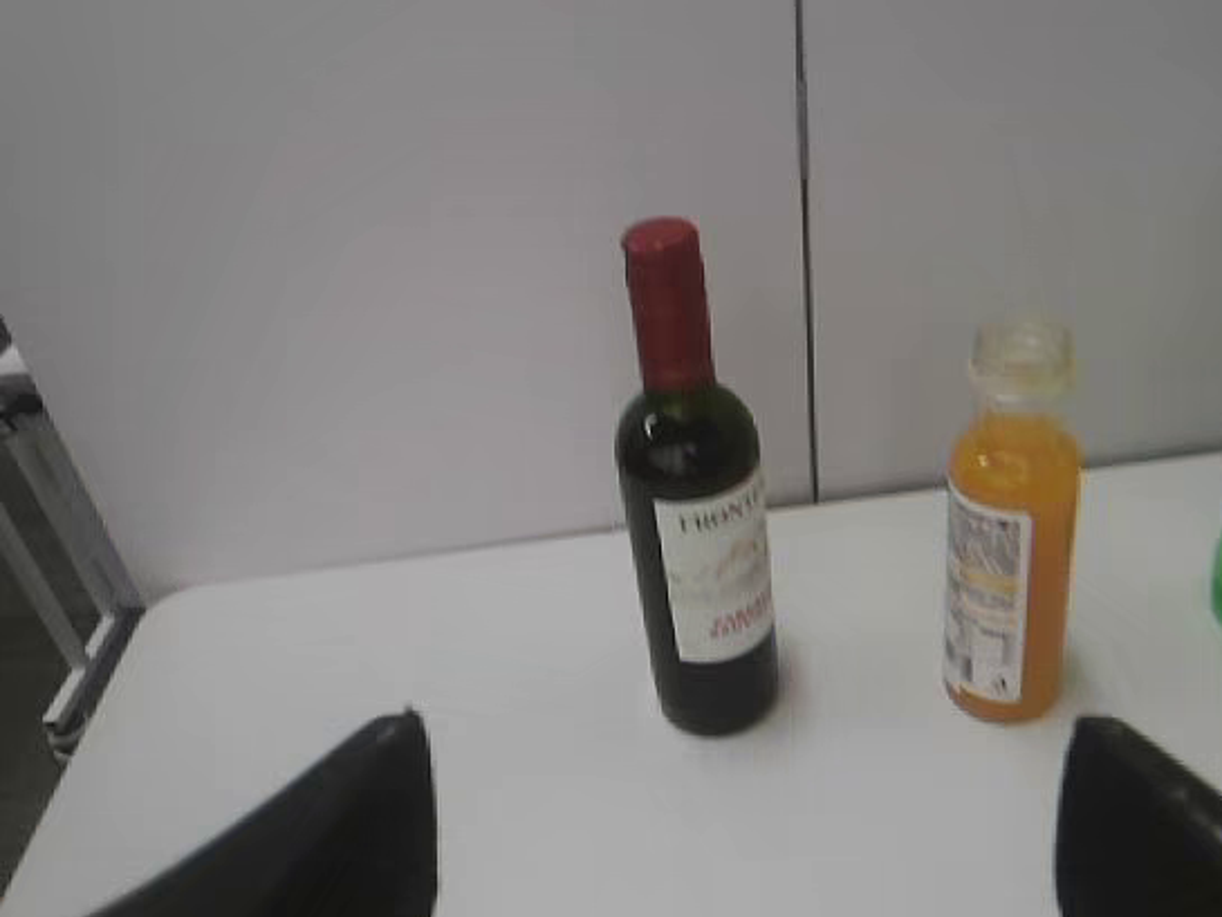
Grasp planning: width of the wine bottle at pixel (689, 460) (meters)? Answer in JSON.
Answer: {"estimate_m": 0.055}
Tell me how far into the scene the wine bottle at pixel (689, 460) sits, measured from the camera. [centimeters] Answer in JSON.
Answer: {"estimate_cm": 42.2}
